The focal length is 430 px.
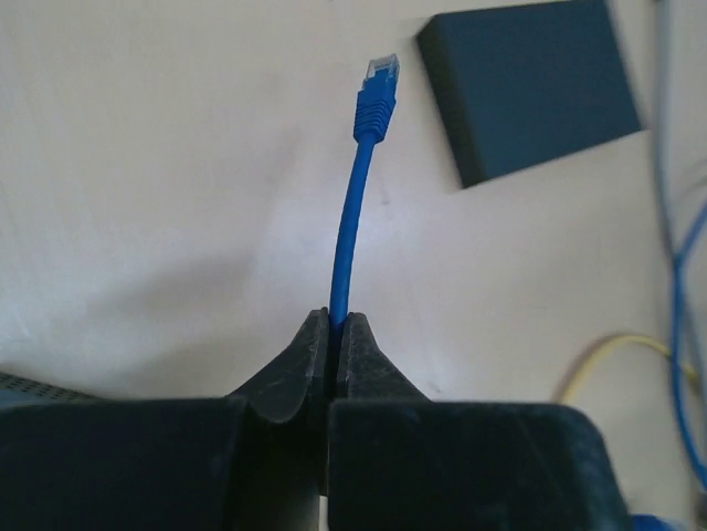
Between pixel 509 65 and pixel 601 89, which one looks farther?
pixel 601 89

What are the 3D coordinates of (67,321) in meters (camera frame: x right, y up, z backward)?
(-0.124, -0.021, -0.184)

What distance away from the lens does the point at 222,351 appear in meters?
0.209

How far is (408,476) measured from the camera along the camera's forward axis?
0.031 metres

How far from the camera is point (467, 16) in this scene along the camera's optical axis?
24.9cm

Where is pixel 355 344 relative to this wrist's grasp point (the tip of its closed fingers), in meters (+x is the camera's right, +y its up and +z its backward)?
(0.005, -0.002, 0.042)

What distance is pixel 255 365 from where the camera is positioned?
21.4 centimetres

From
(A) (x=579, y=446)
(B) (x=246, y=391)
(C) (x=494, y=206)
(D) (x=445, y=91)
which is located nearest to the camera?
(A) (x=579, y=446)

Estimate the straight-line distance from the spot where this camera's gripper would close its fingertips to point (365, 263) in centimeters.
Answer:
9.5

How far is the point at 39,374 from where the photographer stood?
179 mm

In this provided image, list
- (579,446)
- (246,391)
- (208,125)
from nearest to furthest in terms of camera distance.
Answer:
(579,446) → (246,391) → (208,125)

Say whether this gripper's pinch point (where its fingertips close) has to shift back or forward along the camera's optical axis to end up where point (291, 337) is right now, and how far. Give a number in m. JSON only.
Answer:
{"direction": "forward", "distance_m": 0.073}

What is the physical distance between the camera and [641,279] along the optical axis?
335mm

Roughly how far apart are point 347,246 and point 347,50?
0.525 ft

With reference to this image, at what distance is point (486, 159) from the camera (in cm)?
24.9

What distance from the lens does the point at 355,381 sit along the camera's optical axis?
0.085 metres

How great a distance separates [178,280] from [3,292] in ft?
0.220

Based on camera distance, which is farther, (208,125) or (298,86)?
(298,86)

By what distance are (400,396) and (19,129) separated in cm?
20.1

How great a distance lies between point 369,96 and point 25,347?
17.3 cm

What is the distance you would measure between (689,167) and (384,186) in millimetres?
299

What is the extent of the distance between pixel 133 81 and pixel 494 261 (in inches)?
8.82

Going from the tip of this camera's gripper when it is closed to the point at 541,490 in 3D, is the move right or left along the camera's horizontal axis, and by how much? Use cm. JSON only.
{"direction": "right", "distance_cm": 1.9}

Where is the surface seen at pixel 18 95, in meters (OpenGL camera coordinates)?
(-0.144, 0.075, -0.182)

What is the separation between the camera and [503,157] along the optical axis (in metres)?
0.254

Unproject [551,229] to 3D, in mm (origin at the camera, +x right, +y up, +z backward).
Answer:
(136, 29, -300)

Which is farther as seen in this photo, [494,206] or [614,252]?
[614,252]
